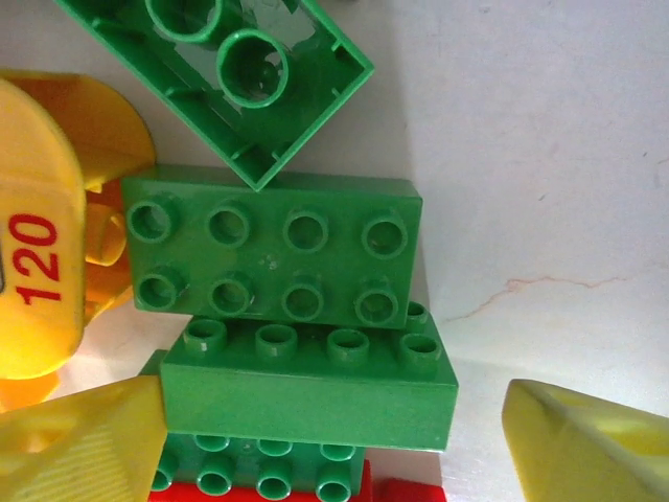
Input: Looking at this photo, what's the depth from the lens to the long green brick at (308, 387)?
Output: Around 8.7 centimetres.
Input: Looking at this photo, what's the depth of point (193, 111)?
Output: Around 8.0 centimetres.
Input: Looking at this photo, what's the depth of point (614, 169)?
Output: Around 9.9 centimetres.
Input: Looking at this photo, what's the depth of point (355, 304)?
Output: Around 8.9 centimetres.
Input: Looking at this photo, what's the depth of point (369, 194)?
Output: Around 8.4 centimetres.
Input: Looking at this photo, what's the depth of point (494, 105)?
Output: Around 9.5 centimetres.
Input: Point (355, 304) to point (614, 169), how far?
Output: Around 7.2 centimetres.
